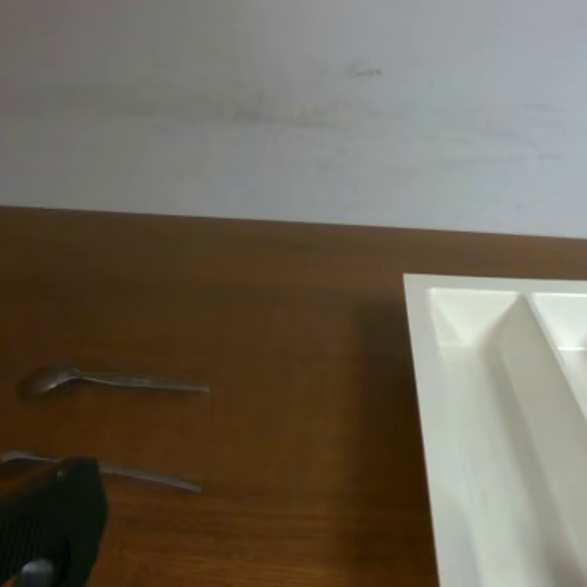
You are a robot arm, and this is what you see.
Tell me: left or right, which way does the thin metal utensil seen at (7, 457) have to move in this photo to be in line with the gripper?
right

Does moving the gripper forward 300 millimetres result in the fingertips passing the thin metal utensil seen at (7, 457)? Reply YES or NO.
YES.

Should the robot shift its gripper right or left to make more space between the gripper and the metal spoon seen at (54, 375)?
right

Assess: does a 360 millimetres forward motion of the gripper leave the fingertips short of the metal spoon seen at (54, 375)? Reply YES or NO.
NO.

